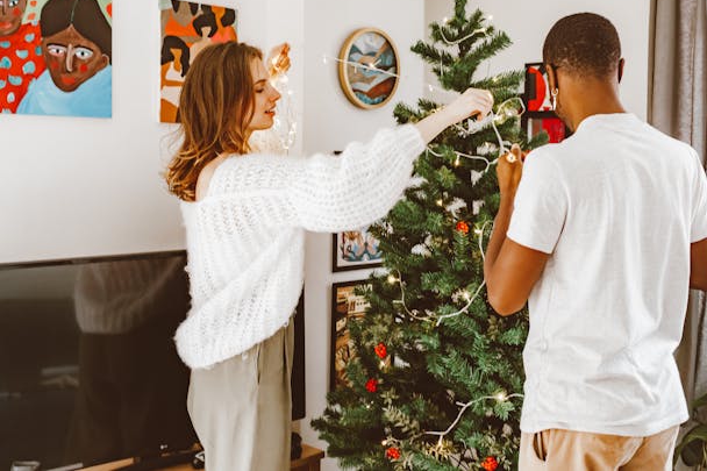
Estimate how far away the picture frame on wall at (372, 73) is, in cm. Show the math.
Endpoints: (368, 27), (368, 110)
Physical size ≈ 33.8 cm
Apparent size = 110 - 27 = 83 px
Focal length ≈ 740 px
Distance from the camera = focal length · physical size / apparent size = 740 · 33.8 / 83 = 301.3 cm
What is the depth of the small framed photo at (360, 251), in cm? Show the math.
Endpoints: (331, 253), (381, 253)
Physical size ≈ 20.3 cm
Apparent size = 381 - 331 = 50 px
Distance from the camera = focal length · physical size / apparent size = 740 · 20.3 / 50 = 300.4 cm
